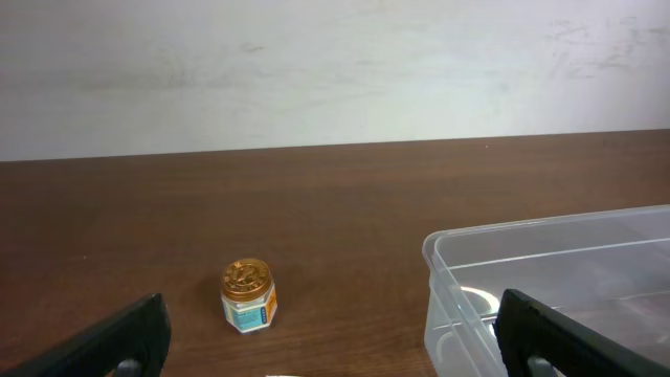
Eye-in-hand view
The real-world width of the small gold-lidded jar is close to 42 mm.
Measured from the camera, the container at 584,261 is 280 mm away.
The real-world distance between the small gold-lidded jar at 247,283 and the container at 584,261 is approximately 277 mm.
The camera sees the small gold-lidded jar at a depth of 267 mm.
